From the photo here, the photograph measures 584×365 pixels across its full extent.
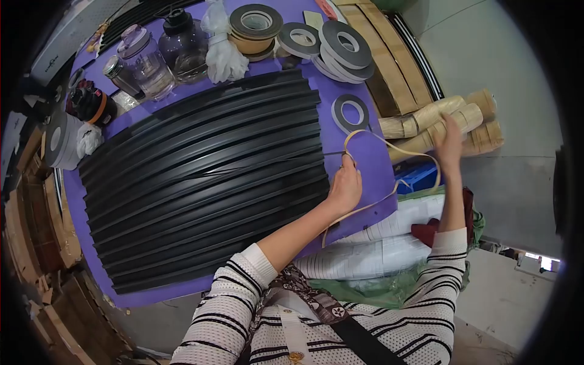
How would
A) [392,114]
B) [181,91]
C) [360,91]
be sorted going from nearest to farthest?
[181,91], [360,91], [392,114]

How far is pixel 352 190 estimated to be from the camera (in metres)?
0.308

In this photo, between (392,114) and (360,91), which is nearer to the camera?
(360,91)

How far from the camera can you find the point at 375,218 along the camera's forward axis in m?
0.562

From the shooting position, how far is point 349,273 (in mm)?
851

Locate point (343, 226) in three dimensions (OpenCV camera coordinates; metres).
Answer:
(0.189, 0.106, 0.549)

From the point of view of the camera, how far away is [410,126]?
0.905 meters

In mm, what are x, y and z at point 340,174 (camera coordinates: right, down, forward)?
(105, -32, 328)

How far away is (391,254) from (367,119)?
0.633 metres

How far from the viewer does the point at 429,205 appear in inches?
25.73

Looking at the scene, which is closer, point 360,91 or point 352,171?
point 352,171

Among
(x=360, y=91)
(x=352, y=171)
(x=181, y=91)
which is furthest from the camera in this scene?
(x=360, y=91)

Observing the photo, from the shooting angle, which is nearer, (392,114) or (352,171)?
(352,171)

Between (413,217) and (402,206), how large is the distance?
0.236ft

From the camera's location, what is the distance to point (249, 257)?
26.3 cm

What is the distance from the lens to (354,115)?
511 mm

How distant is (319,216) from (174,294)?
1.646ft

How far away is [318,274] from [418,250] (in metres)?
0.551

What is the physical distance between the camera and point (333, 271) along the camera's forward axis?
2.919 ft

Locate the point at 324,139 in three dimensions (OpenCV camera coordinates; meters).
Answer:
(0.115, -0.146, 0.493)

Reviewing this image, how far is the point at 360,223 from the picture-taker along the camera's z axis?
0.555 m

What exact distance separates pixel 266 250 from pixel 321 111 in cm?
40.3

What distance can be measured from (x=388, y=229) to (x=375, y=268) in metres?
0.201
